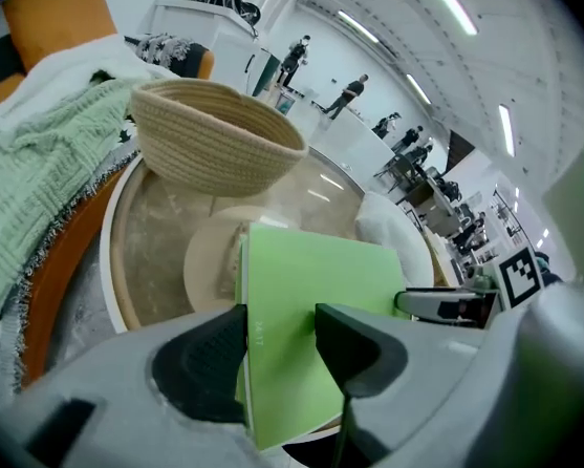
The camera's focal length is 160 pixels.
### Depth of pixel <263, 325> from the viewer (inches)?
approx. 3.5 in

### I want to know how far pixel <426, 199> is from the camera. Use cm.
approx. 232.2 cm

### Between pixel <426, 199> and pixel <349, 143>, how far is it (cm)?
approx. 167.1 cm

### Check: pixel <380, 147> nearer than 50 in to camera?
nope

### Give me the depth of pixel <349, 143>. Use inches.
approx. 90.7 in

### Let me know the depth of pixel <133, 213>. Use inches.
approx. 4.9 in

